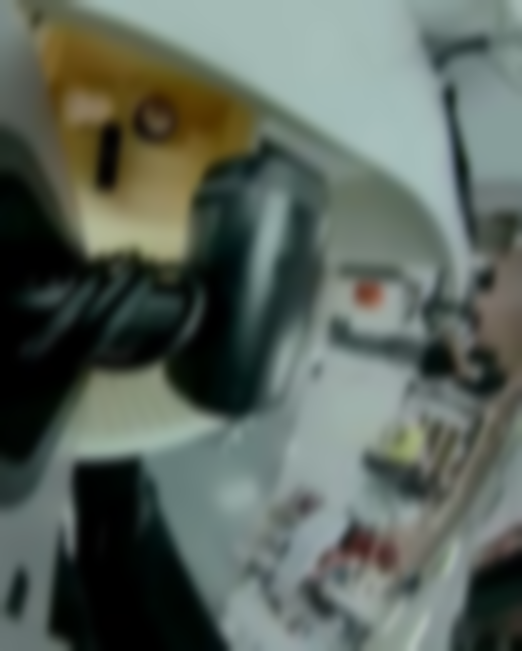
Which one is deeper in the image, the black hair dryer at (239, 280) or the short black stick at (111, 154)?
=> The short black stick.
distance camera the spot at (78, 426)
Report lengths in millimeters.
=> 79 millimetres.
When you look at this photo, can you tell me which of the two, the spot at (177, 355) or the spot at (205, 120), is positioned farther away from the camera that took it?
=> The spot at (205, 120).
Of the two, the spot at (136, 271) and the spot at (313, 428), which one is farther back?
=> The spot at (313, 428).
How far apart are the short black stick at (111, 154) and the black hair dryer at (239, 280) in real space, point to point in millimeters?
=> 238 millimetres.
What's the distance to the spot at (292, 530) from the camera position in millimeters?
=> 1727 millimetres.
